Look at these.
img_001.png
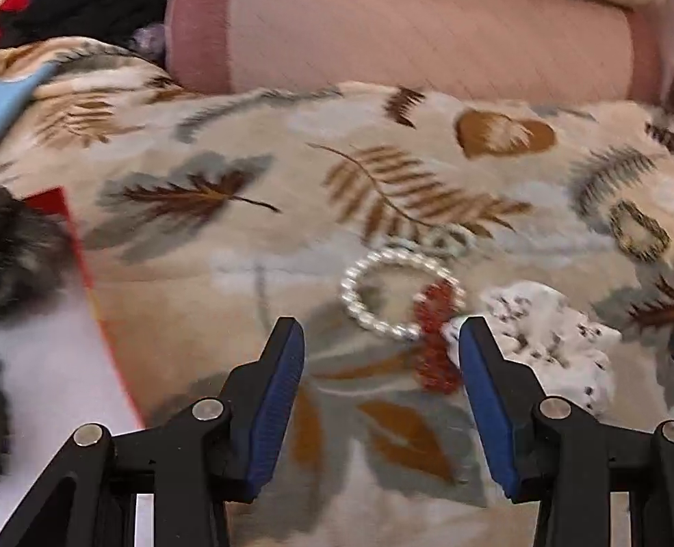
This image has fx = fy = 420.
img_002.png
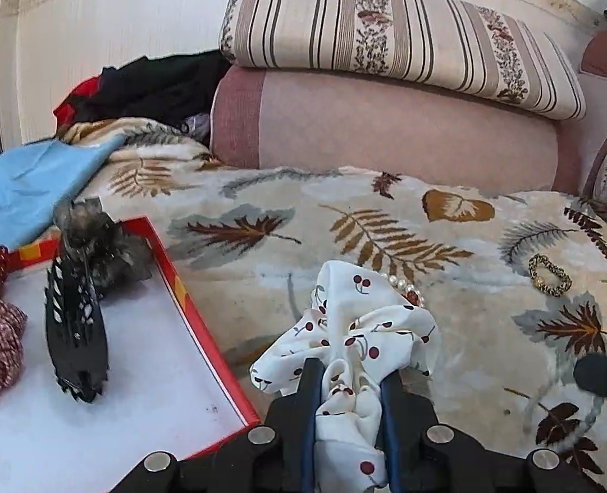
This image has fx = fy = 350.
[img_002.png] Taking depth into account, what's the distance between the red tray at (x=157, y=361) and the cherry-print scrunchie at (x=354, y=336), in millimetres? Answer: They're about 157 mm apart.
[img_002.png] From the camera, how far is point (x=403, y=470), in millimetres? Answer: It's roughly 63 mm from the lens.
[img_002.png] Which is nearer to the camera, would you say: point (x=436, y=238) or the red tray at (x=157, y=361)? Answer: Should be the red tray at (x=157, y=361).
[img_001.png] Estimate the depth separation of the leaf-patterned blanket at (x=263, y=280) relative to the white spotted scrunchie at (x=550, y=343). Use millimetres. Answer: The leaf-patterned blanket at (x=263, y=280) is farther by 58 mm.
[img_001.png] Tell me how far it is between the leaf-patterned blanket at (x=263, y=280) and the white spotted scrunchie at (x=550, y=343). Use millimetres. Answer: Roughly 157 mm.
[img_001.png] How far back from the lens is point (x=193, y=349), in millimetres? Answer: About 206 mm.
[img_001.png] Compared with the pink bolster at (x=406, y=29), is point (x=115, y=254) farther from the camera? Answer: Nope
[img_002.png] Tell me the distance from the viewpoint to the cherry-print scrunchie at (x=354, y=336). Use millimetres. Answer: Roughly 111 mm from the viewpoint.
